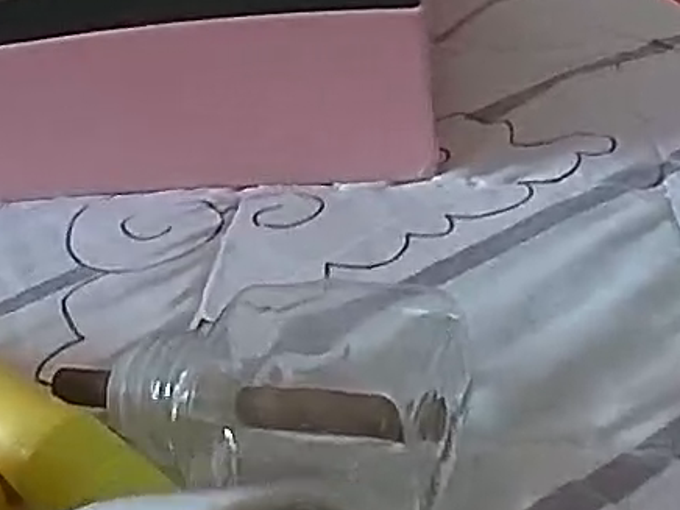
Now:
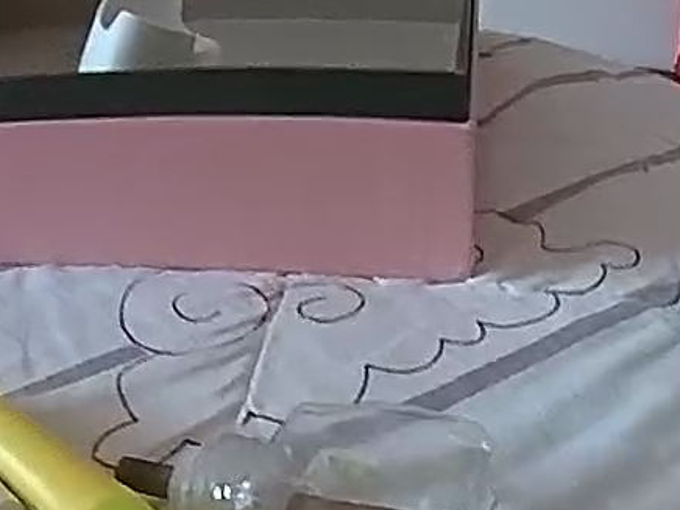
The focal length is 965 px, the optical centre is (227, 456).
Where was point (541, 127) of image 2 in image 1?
[505, 35]
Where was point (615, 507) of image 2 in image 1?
[608, 383]
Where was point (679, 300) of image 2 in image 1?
[661, 181]
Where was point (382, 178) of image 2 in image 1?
[333, 75]
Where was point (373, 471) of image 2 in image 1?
[332, 358]
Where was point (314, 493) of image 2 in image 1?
[265, 384]
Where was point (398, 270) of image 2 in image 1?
[359, 174]
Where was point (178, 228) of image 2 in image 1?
[125, 150]
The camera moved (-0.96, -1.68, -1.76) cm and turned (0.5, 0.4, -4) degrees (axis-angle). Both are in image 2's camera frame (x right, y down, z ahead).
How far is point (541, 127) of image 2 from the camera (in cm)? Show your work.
Same point in image 1: (505, 35)
Lens distortion: too large to triangulate
Depth by eye ~ 31.9 cm
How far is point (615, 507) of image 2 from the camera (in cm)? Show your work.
Same point in image 1: (608, 383)
Lens distortion: too large to triangulate
Depth by eye ~ 18.1 cm
